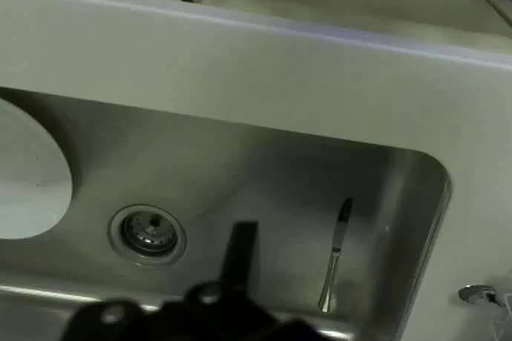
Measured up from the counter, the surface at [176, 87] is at zero inches.
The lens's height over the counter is nineteen inches.
